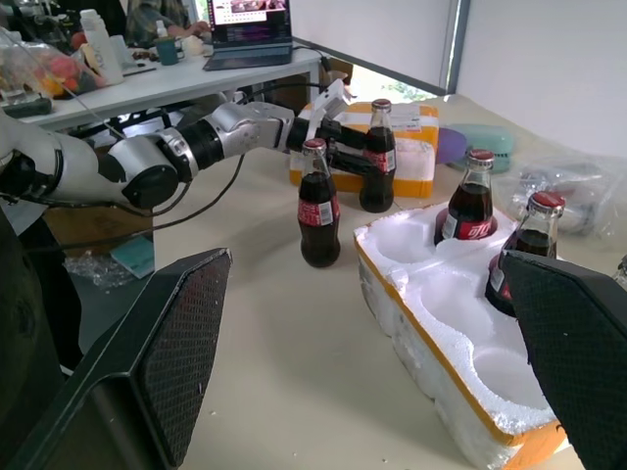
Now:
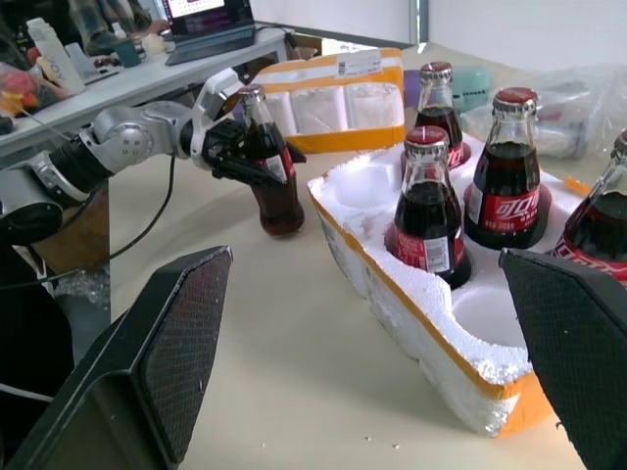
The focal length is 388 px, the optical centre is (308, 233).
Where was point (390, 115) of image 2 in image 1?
[421, 170]
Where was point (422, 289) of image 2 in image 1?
[451, 344]
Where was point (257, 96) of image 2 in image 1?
[319, 147]
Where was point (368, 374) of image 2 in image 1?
[388, 405]
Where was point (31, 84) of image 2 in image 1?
[74, 70]
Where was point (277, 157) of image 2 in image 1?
[328, 203]
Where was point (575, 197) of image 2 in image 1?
hidden
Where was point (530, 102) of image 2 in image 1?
[559, 207]
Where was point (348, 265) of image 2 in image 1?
[379, 307]
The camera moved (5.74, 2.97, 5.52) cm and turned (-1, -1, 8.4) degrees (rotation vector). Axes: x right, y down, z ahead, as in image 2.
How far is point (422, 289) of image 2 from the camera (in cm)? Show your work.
Match in image 1: (451, 344)
Lens distortion: small
Corrected for the turn = (451, 344) rotated by (1, 1, -8.4) degrees = (472, 315)
Shift in x = 472 − 422 = 50 px
Pixels from centre = 472 − 308 = 164 px
Depth = (focal length × move right − pixels from centre × move ahead) / shift = (388 × 5.74 − 164 × 5.52) / 50 = (2227.12 − 905.28) / 50 = 1321.84 / 50 = 26.4 cm
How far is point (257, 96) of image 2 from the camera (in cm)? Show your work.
Match in image 1: (319, 147)
Lens distortion: small
Corrected for the turn = (319, 147) rotated by (1, 1, -8.4) degrees = (313, 139)
Shift in x = 313 − 257 = 56 px
Pixels from centre = 313 − 308 = 5 px
Depth = (focal length × move right − pixels from centre × move ahead) / shift = (388 × 5.74 − 5 × 5.52) / 56 = (2227.12 − 27.6) / 56 = 2199.52 / 56 = 39.3 cm
